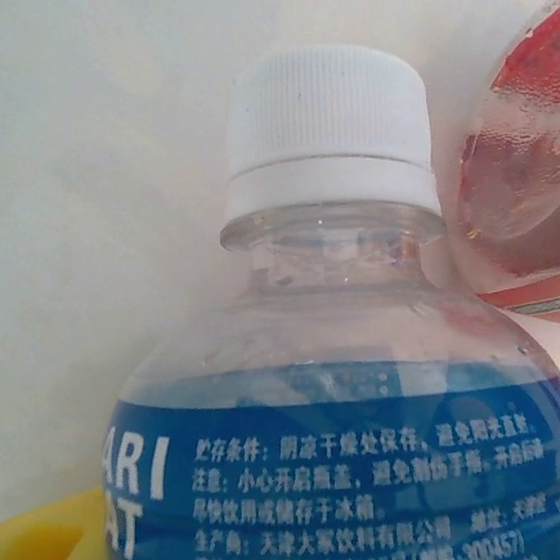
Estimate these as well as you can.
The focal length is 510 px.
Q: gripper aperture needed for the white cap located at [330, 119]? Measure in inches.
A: roughly 1.3 inches
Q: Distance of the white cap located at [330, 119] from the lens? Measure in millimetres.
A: Looks like 74 millimetres.
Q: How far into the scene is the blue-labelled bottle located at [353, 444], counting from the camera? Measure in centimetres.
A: Looks like 5.3 centimetres.
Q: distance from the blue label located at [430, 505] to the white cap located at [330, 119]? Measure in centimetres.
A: Best guess: 5.4 centimetres.
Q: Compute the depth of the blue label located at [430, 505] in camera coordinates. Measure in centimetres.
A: Looks like 5.2 centimetres.
